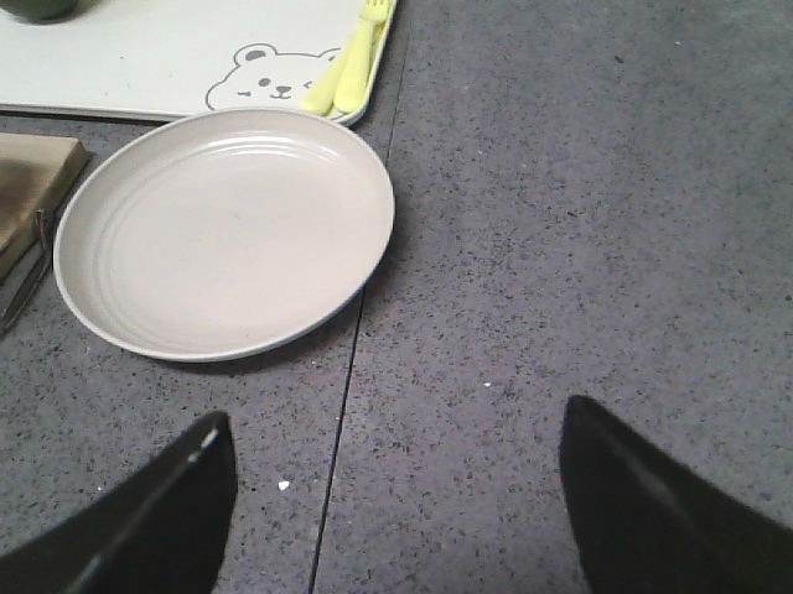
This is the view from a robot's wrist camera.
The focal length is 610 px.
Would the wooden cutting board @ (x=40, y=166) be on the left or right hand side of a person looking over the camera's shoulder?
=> left
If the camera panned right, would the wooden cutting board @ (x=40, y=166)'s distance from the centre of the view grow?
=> yes
